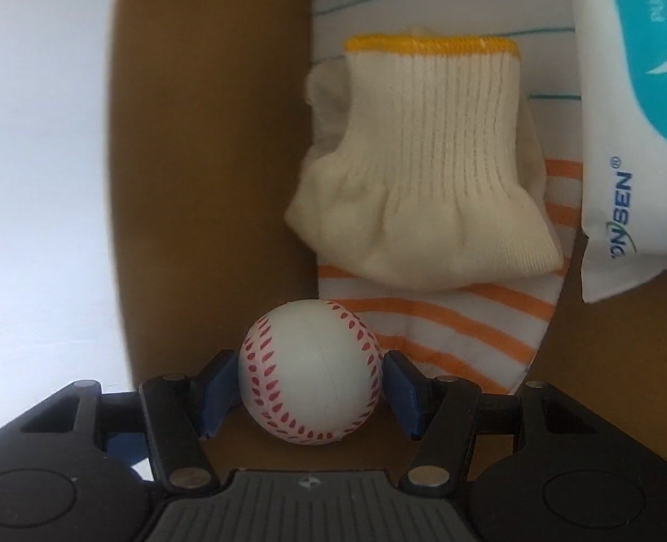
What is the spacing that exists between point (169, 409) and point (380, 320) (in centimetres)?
11.5

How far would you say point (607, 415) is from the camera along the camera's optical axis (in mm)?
133

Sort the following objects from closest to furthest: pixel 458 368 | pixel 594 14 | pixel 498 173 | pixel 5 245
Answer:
pixel 594 14 < pixel 498 173 < pixel 458 368 < pixel 5 245

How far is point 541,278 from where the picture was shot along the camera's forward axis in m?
0.131

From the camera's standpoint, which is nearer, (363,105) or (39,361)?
(363,105)

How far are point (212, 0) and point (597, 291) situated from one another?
0.179 metres

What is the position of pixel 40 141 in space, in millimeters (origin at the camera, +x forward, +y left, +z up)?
(333, 307, 136)

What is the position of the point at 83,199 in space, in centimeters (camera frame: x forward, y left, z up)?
(38.5, 27.3, 7.8)

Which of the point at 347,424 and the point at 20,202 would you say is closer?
the point at 347,424

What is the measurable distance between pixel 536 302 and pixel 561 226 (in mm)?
28

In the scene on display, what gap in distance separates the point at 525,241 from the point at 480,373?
0.192ft

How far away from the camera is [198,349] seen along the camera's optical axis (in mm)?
166

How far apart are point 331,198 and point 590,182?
9.0 centimetres

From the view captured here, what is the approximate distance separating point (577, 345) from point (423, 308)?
2.63 inches

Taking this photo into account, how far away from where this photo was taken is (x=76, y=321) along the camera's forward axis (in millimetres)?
408

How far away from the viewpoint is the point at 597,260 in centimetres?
9.2

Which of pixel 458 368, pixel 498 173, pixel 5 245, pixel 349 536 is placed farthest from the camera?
pixel 5 245

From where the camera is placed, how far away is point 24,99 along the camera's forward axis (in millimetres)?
306

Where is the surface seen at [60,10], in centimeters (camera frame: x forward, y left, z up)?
(29.9, 29.1, 28.2)

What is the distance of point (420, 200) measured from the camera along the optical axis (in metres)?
0.128

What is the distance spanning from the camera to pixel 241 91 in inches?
6.46

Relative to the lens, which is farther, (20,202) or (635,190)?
(20,202)

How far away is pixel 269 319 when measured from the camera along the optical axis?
13.1cm
